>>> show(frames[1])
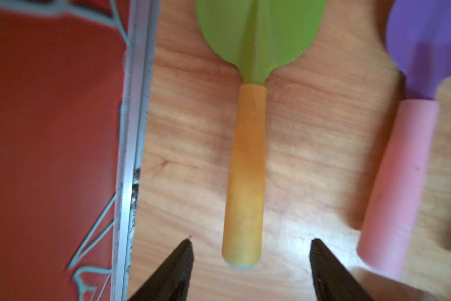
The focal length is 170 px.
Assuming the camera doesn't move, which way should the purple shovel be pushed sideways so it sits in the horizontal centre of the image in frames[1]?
Left

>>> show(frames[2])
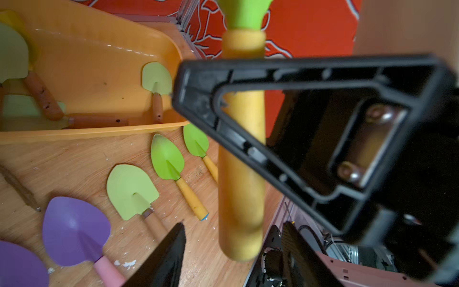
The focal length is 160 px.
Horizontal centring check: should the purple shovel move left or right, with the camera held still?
Right

